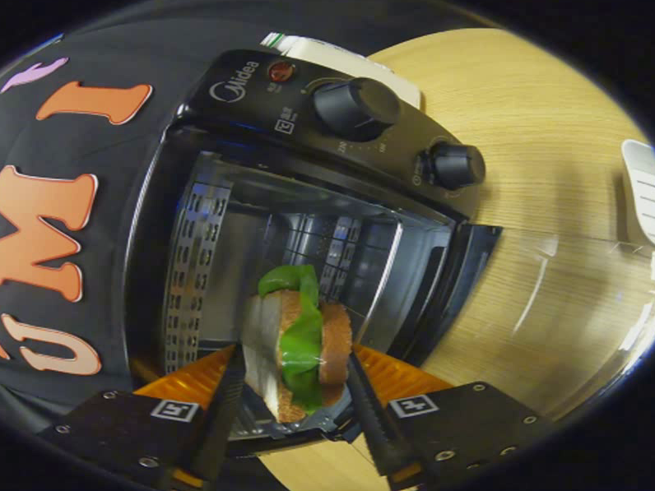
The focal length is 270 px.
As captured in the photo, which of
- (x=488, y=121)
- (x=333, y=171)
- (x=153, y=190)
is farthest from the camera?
(x=488, y=121)

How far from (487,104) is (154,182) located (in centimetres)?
24.4

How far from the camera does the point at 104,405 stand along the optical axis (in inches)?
1.87

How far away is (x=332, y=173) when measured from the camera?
0.413ft

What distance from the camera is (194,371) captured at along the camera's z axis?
96 mm

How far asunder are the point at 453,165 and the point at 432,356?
0.144 m

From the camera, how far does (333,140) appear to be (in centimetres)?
11.6

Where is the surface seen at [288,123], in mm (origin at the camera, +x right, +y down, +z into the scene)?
(-15, -61, 105)

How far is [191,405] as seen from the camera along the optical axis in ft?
0.207

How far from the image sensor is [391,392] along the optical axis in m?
0.088

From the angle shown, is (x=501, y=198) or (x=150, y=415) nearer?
(x=150, y=415)

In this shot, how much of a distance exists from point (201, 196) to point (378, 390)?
12.4 centimetres

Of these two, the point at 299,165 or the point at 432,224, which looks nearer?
the point at 299,165

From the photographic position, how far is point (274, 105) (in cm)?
10.1

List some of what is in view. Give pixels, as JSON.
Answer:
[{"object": "toaster oven", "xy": [217, 196]}, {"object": "light wooden bench", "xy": [537, 156]}, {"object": "perforated side panel", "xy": [191, 270]}, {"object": "green lettuce leaf", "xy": [298, 337]}]

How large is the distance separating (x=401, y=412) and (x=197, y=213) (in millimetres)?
125

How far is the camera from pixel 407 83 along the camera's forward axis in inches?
8.81

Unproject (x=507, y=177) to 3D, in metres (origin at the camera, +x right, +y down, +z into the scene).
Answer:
(0.126, -0.054, 0.150)
